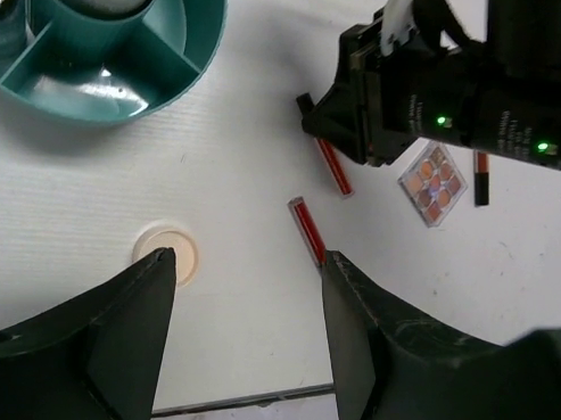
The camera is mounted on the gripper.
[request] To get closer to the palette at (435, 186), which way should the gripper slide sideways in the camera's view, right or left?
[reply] Right
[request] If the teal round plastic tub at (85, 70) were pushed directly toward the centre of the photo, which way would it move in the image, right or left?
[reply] Right
